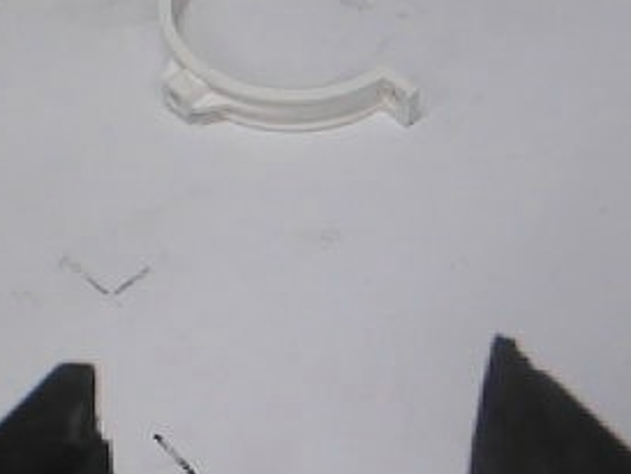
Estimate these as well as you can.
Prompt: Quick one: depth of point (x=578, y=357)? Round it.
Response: 0.42 metres.

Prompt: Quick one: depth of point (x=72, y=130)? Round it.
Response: 0.48 metres.

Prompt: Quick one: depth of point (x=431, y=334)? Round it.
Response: 0.42 metres.

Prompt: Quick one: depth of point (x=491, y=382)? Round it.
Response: 0.12 metres.

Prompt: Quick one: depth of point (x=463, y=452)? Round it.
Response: 0.40 metres.

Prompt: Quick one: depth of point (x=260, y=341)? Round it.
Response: 0.42 metres.

